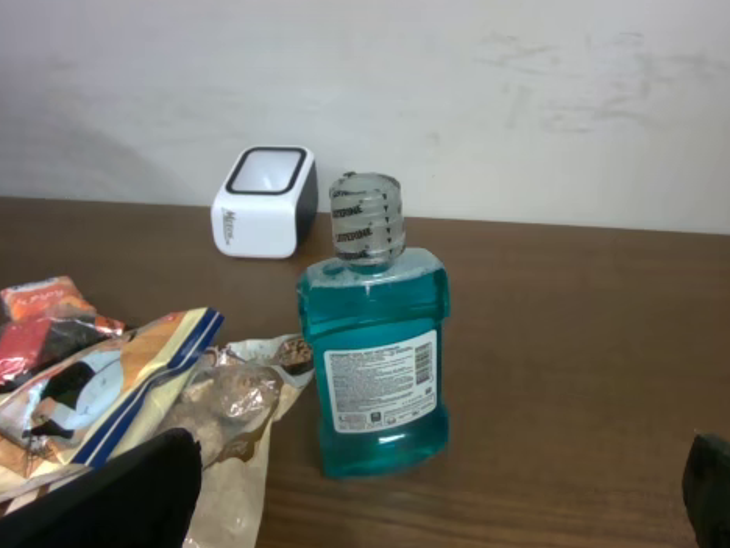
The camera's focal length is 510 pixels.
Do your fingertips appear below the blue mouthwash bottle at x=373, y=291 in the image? yes
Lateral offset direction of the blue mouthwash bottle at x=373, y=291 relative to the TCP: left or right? left
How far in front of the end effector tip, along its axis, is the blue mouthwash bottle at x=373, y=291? 0.141m
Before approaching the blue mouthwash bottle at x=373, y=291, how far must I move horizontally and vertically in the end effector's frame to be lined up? 0.032m to the left; 0.036m down
